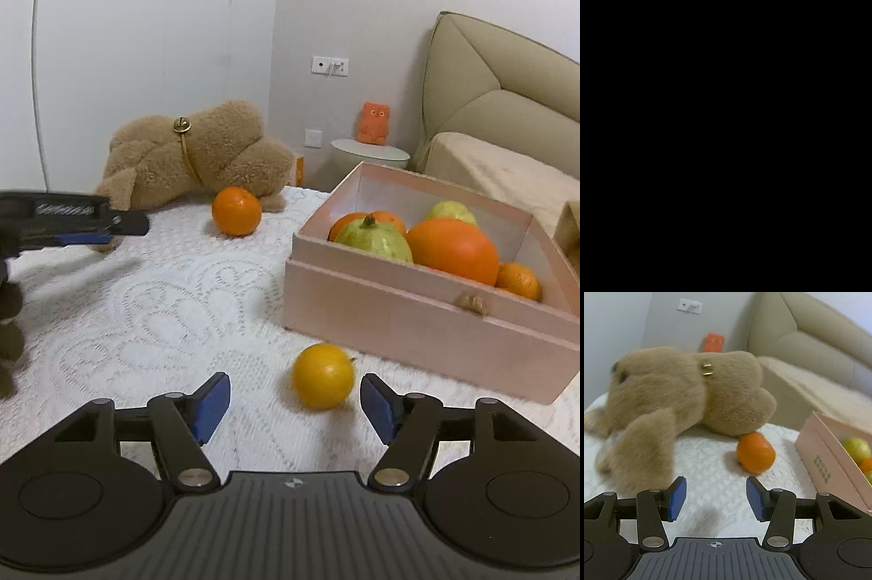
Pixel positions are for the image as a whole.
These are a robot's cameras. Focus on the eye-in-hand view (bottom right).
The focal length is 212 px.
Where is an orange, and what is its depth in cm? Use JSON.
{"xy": [755, 452], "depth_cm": 23.1}
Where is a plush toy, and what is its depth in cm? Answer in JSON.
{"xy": [686, 396], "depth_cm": 20.5}
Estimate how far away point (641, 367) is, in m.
0.189
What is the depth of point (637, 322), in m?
1.113
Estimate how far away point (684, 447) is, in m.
0.252
